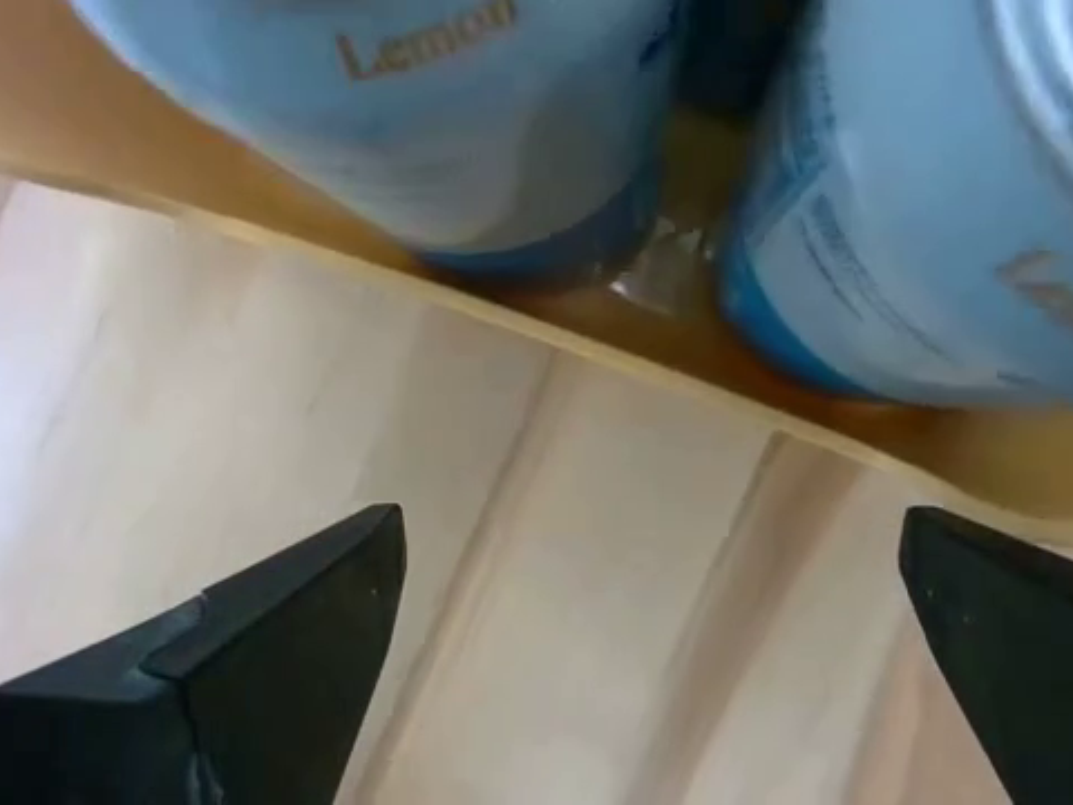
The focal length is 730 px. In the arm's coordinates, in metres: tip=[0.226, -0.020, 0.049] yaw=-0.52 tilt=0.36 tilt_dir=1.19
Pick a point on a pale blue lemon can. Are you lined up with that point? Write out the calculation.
Pale blue lemon can: pixel (1065, 200)
Going straight down, the gripper lands at: (651, 494)
Error right in the picture ≈ 0.024 m
Error up in the picture ≈ 0.032 m
Picture right, in the arm's axes = (cos(yaw), sin(yaw)) = (cos(-0.52), sin(-0.52)) = (0.868, -0.497)
Picture up, in the arm's axes = (-sin(yaw), cos(yaw)) = (0.497, 0.868)
Move = error right * picture right + error up * picture up = 0.024 * (0.868, -0.497) + 0.032 * (0.497, 0.868) = (0.037, 0.016) m
New position = tip + move = (0.226, -0.020) + (0.037, 0.016) = (0.263, -0.004) m
Distance to move = sqrt(0.037^2 + 0.016^2) = 0.040 m
Lined up (within 0.02 m)? 0.040 >= 0.02, so no
